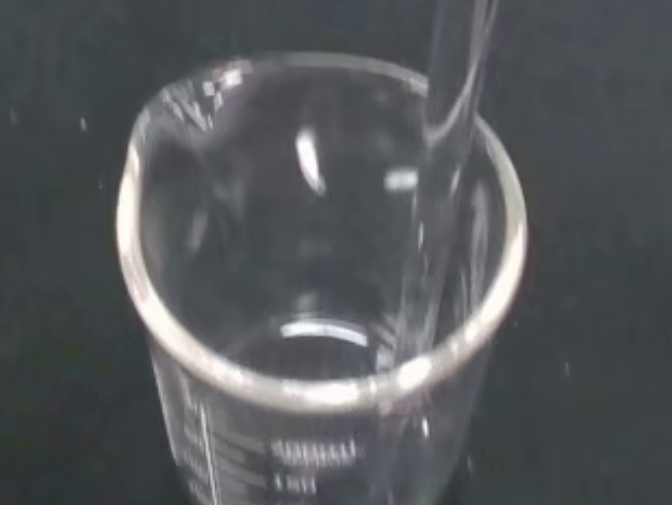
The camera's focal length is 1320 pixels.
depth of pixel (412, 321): 289 millimeters.
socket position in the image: Not in the image.
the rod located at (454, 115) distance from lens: 236 millimeters.
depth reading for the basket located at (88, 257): Basket not visible.
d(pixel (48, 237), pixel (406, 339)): 95 millimeters.
